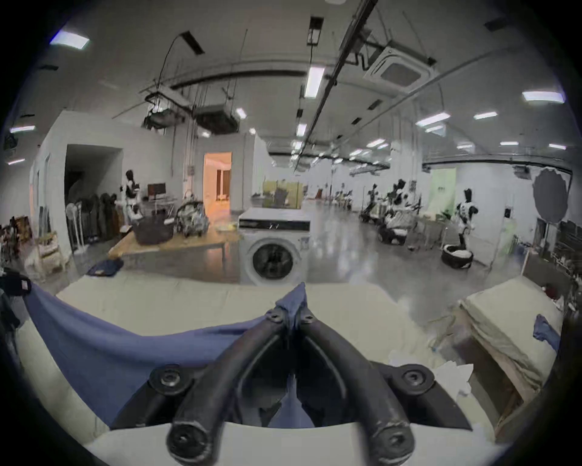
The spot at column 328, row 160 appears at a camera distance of 22.7 ft.
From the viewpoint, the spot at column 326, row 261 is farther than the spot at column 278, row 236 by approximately 4.7 ft.
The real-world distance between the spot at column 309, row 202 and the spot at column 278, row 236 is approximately 20.1 ft.
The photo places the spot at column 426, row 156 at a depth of 17.2 ft.
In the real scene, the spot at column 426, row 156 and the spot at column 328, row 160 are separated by 14.2 ft, point to point.
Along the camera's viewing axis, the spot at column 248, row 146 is 18.5 ft out.
